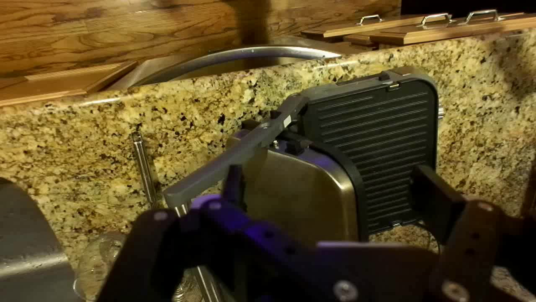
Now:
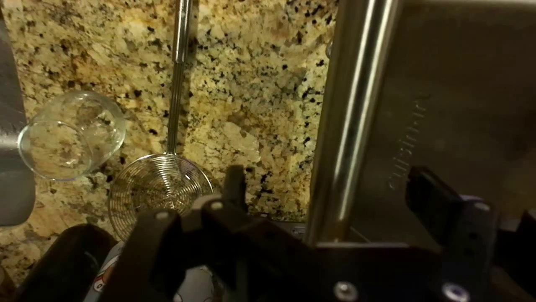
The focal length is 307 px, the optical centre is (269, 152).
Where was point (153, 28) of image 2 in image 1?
[130, 185]
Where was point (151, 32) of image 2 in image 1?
[130, 187]
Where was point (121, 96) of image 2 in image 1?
[123, 228]
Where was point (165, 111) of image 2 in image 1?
hidden
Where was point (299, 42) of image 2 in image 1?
hidden
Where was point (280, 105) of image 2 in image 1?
hidden
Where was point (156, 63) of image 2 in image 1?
[139, 202]
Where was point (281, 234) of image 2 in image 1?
on the gripper
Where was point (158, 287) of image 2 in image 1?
on the gripper
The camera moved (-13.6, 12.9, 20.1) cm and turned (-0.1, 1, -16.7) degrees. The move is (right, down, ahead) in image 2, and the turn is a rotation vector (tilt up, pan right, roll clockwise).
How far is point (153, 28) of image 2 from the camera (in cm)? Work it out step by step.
Match in image 1: (130, 185)
Lens distortion: small
Without the rotation = (130, 185) rotated by (0.1, -1, 16.7) degrees = (120, 142)
Parallax in y = 142 - 28 = 114 px
Pixels from centre = 142 - 152 = -10 px
Depth = (focal length * move down - pixels from centre * move ahead) / parallax = (307 * 12.9 - (-10) * 20.1) / 114 = (3960.3 - (-201)) / 114 = 4161.3 / 114 = 36.5 cm
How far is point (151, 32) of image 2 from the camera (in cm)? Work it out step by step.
Match in image 1: (130, 187)
Lens distortion: small
Without the rotation = (130, 187) rotated by (0.1, -1, 16.7) degrees = (119, 144)
Parallax in y = 144 - 32 = 112 px
Pixels from centre = 144 - 152 = -8 px
Depth = (focal length * move down - pixels from centre * move ahead) / parallax = (307 * 12.9 - (-8) * 20.1) / 112 = (3960.3 - (-160.8)) / 112 = 4121.1 / 112 = 36.8 cm
